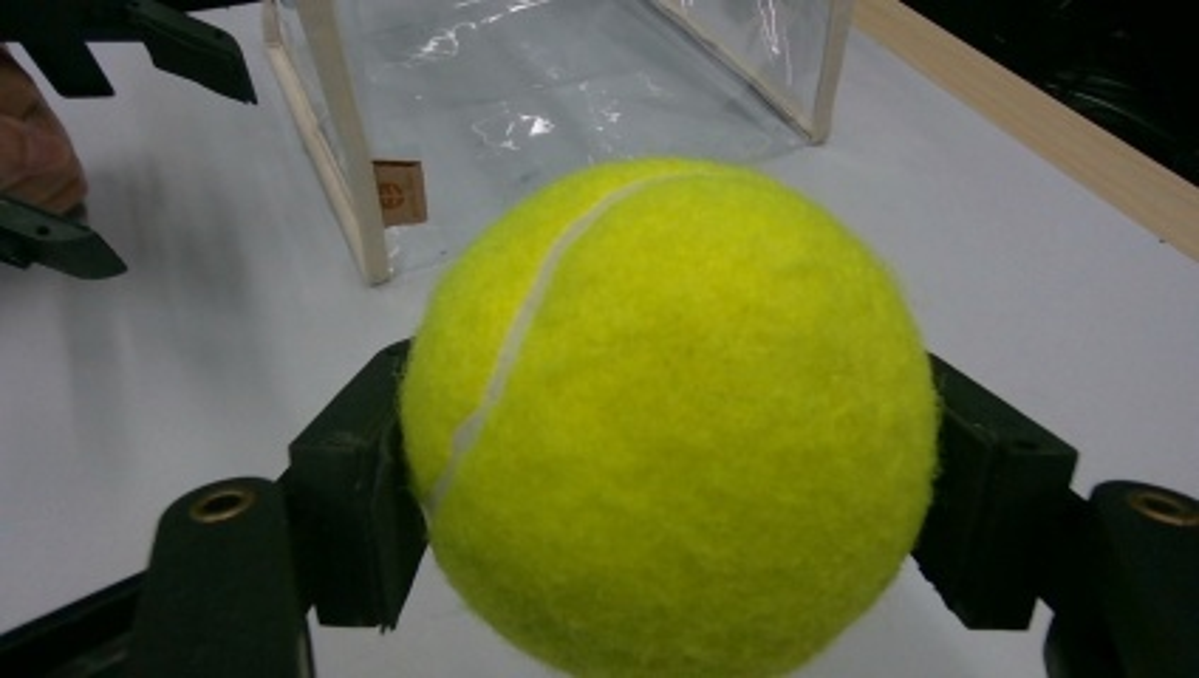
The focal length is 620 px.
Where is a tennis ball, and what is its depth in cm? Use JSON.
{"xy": [668, 402], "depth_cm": 5.8}
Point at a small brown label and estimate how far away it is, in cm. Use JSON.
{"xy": [397, 173], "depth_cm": 22.7}
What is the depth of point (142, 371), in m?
0.232
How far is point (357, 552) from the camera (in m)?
0.067
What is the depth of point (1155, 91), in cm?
153.0
